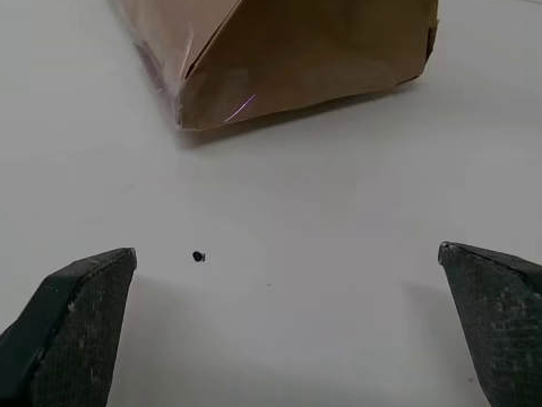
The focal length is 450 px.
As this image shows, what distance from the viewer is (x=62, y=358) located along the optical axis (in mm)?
64

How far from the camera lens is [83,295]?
0.237 feet

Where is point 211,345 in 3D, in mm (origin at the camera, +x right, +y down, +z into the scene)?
(-14, 34, 105)

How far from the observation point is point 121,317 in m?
0.091

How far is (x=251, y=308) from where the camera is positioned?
0.374 ft

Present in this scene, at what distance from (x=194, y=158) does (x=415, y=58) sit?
0.087m

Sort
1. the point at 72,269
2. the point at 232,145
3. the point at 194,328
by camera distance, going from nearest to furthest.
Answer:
the point at 72,269
the point at 194,328
the point at 232,145

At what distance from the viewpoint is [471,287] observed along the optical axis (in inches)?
3.60

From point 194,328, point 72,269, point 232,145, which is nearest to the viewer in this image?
point 72,269

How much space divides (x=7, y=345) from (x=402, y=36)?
0.146m

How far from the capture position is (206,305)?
0.368ft

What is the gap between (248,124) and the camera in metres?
0.156

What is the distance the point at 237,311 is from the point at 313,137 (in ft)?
0.234

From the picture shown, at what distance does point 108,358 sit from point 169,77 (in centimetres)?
8.5

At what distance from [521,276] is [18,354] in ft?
0.258

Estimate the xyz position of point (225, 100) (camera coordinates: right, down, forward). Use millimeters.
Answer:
(-14, -32, 137)

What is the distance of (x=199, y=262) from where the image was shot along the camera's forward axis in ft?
0.394

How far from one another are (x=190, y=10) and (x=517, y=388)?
0.393 feet

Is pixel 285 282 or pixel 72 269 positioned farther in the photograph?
pixel 285 282

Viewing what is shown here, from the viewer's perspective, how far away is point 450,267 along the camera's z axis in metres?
0.099

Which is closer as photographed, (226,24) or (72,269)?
(72,269)

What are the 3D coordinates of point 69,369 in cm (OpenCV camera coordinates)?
(-3.1, 2.5, 6.5)

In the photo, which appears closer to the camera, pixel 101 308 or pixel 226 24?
pixel 101 308
